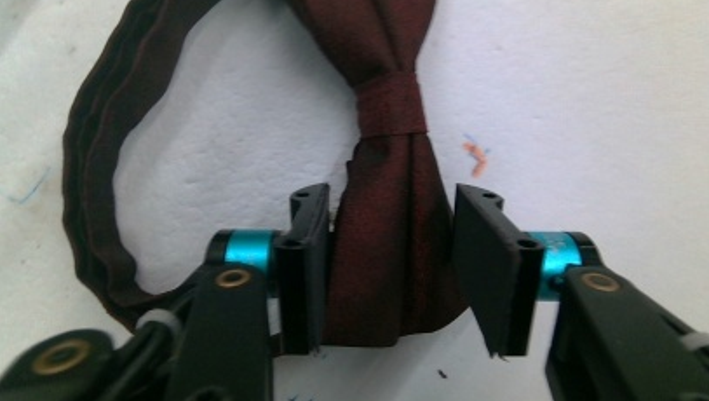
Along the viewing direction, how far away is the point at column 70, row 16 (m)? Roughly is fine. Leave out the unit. 0.11
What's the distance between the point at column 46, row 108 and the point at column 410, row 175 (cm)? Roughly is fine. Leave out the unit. 11
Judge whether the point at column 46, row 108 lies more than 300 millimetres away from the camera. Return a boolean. false
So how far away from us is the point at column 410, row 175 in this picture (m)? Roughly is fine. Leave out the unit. 0.09
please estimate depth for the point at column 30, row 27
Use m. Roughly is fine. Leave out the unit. 0.11
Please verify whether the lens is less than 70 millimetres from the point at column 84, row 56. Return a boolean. false
